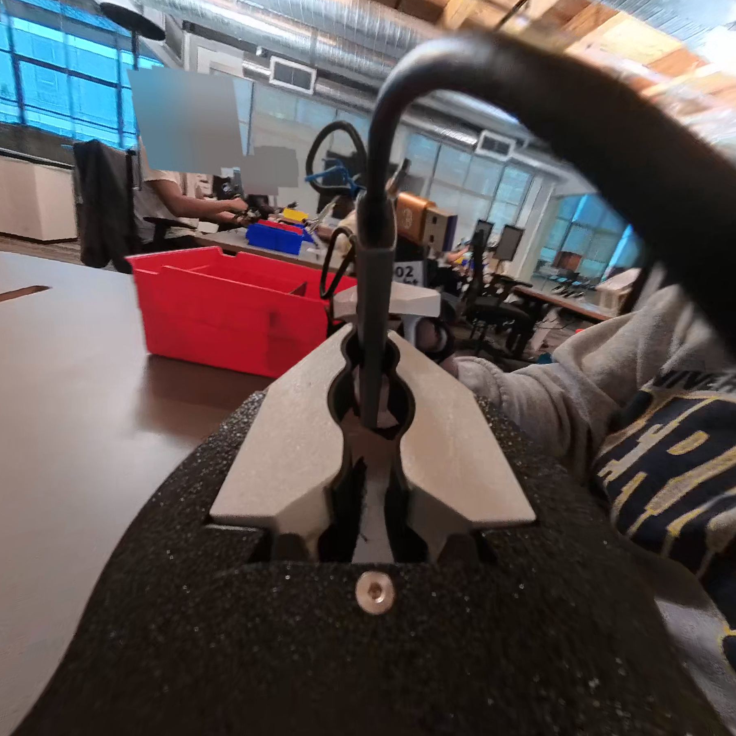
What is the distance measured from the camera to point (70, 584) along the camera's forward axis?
6.15 inches

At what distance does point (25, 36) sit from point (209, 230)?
4780mm

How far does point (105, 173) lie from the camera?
1.64 metres

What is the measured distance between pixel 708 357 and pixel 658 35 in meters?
5.09

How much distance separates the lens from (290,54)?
4315 mm

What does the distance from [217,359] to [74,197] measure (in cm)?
482.8

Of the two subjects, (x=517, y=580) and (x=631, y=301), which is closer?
(x=517, y=580)

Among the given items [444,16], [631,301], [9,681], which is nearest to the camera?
[9,681]

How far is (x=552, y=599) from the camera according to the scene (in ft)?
0.16

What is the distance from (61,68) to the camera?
162.85 inches

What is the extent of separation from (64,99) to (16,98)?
0.49 m

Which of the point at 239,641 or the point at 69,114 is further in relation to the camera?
the point at 69,114

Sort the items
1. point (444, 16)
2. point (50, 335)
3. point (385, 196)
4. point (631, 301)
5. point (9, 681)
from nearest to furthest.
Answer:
1. point (385, 196)
2. point (9, 681)
3. point (50, 335)
4. point (631, 301)
5. point (444, 16)

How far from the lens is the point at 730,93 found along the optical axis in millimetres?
3541

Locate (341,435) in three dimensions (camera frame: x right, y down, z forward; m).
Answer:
(-0.006, 0.017, 0.082)

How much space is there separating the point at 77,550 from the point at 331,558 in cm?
13.0

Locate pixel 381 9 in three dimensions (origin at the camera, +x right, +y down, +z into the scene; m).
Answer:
(0.147, -3.868, 3.485)

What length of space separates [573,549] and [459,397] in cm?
4.4

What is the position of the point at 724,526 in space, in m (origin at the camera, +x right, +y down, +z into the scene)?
(0.228, 0.101, 0.209)

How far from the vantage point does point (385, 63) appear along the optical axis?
417.4 centimetres

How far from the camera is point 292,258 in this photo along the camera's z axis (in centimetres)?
167.6

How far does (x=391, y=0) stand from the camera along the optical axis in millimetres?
3922

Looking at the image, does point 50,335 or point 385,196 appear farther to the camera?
point 50,335
